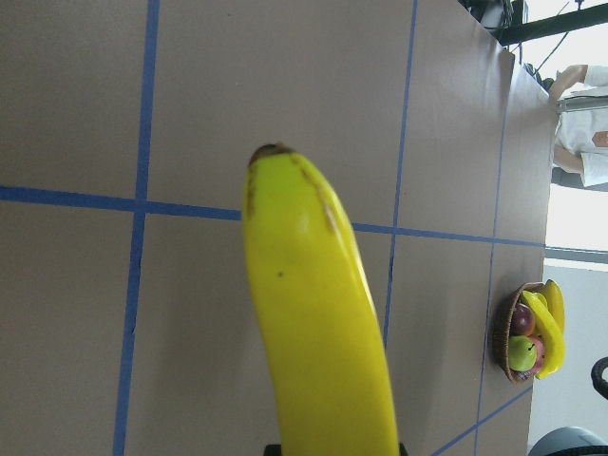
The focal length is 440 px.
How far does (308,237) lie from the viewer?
12.0 centimetres

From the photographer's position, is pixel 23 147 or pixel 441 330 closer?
pixel 23 147

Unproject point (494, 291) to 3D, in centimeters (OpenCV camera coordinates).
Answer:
(41.4, 13.4, 95.8)

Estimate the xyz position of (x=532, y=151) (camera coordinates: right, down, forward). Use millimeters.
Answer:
(562, -193, 1085)

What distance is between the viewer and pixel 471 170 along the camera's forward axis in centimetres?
82.8

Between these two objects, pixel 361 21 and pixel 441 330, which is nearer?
pixel 361 21

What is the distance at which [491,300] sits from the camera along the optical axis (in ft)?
3.126

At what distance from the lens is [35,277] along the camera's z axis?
1.012 ft

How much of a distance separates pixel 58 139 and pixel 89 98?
3.9cm

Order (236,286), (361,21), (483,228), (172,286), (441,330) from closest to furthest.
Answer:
(172,286), (236,286), (361,21), (441,330), (483,228)

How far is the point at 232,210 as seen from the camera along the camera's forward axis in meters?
0.430

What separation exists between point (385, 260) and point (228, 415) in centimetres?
30.6

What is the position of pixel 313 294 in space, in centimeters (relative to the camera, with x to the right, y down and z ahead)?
(0.2, 1.8, 11.9)

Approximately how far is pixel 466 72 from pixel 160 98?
23.95 inches

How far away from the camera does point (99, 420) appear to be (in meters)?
0.348

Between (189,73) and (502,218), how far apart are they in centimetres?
79.2

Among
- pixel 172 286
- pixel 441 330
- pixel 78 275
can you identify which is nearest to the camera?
pixel 78 275

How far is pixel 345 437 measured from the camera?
0.115 m

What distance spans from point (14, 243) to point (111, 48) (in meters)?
0.160

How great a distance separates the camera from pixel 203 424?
422 millimetres

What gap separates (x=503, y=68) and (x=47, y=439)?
97.0 cm

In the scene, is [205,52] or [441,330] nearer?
[205,52]

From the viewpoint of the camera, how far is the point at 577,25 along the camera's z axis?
3.123 feet
